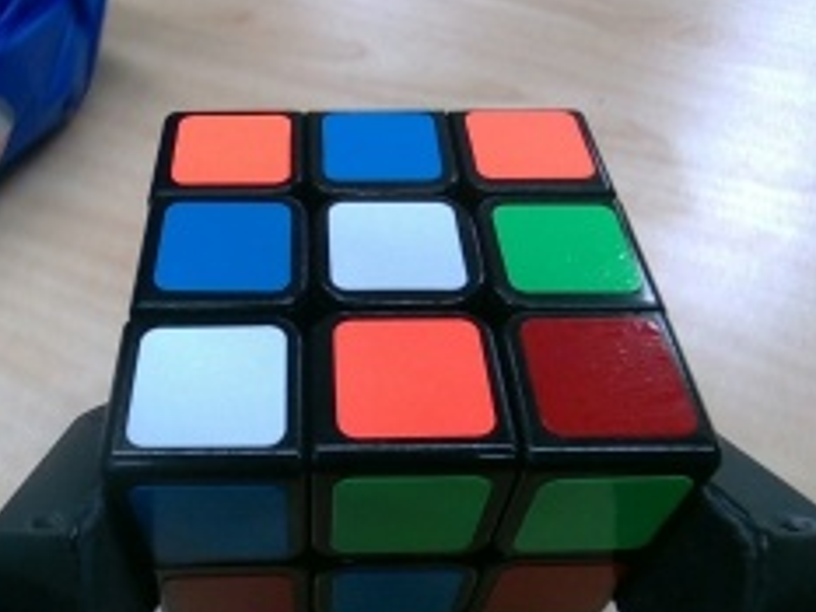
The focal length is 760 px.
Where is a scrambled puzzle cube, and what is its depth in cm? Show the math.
Pixel: (415, 438)
Edges: (112, 393), (690, 386)
Apparent span = √((690 - 112)² + (393 - 386)²) = 578 px
Physical span ≈ 5.1 cm
Distance from the camera = focal length · physical span / apparent span = 760 · 5.1 / 578 = 6.7 cm
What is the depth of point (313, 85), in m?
0.220
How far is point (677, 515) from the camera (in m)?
0.072
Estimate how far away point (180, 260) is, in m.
0.075
